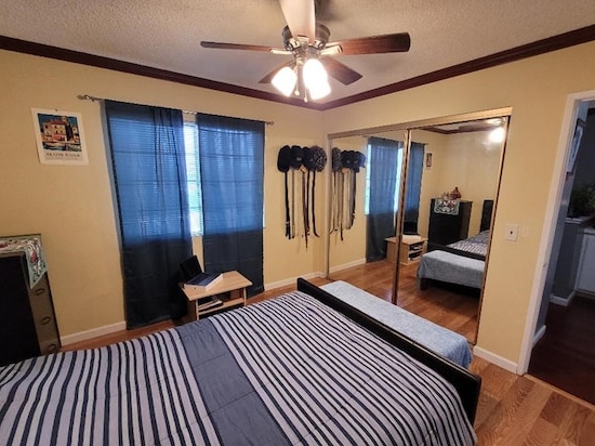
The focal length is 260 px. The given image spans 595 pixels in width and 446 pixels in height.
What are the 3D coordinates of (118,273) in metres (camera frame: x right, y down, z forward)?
(-1.68, 0.48, 2.53)

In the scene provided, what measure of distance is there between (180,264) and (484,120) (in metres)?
3.01

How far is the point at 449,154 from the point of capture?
2.46 m

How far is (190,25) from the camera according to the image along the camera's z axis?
1714 mm

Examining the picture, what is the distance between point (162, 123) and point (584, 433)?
3.80 metres

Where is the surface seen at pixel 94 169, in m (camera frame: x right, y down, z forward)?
(-1.72, -0.45, 2.31)

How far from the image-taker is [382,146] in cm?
301

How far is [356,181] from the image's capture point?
3.44 m

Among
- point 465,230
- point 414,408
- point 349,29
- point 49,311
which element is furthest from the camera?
point 465,230

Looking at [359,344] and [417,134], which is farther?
[417,134]

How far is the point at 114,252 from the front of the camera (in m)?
2.49

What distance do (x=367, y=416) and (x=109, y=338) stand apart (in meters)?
2.52

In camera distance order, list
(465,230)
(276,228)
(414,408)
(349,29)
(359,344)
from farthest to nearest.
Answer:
(276,228), (465,230), (349,29), (359,344), (414,408)

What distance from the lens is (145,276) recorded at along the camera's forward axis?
8.46 feet

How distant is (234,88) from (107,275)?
2.21m

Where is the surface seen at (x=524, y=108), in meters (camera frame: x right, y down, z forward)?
(1.61, -0.81, 1.81)

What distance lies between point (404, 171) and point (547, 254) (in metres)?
1.35

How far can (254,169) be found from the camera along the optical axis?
303cm

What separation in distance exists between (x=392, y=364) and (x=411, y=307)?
1.83m

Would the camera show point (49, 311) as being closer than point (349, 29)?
No

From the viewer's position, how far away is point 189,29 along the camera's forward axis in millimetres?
1763

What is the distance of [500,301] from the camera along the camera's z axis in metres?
2.05

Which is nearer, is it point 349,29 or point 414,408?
point 414,408
